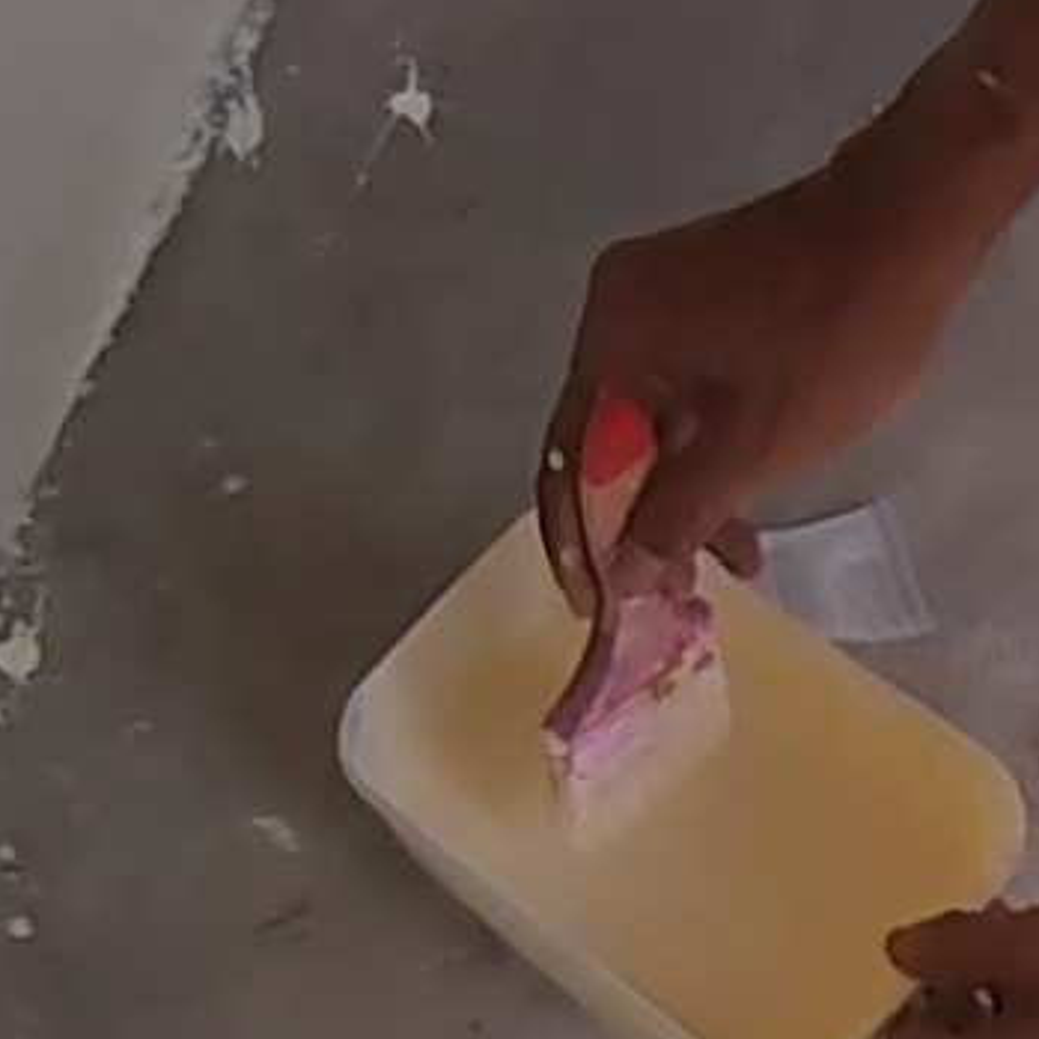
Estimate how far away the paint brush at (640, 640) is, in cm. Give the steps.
Edge pixels: (637, 406), (579, 848)
Actual size across the line of sight ≈ 12.7 cm
Size in the image = √((637 − 579)² + (848 − 406)²) = 446 px
Focal length ≈ 1780 px
Depth = focal length × actual size ÷ size in the image = 1780 × 12.7 ÷ 446 = 50.7 cm
